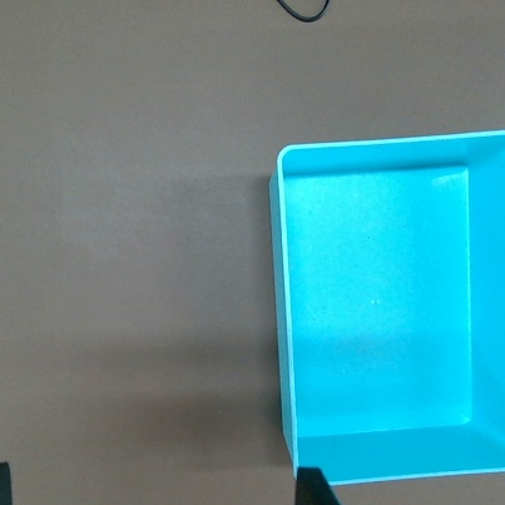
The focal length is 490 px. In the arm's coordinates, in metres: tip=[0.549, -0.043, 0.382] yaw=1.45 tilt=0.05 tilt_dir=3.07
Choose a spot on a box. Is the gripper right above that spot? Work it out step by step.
Box: at (376, 312)
Where the gripper would land: (178, 333)
Gap right in the image ~ 0.224 m
Gap up in the image ~ 0.021 m
Image right, in the arm's axes = (cos(yaw), sin(yaw)) = (cos(1.45), sin(1.45)) = (0.121, 0.993)
Image up, in the arm's axes = (-sin(yaw), cos(yaw)) = (-0.993, 0.121)
Move = gap right * image right + gap up * image up = 0.224 * (0.121, 0.993) + 0.021 * (-0.993, 0.121) = (0.006, 0.225) m
New position = tip + move = (0.549, -0.043) + (0.006, 0.225) = (0.555, 0.182) m
Length of the move = sqrt(0.006**2 + 0.225**2) = 0.225 m
Lined up (within 0.02 m)? 0.225 >= 0.02, so no
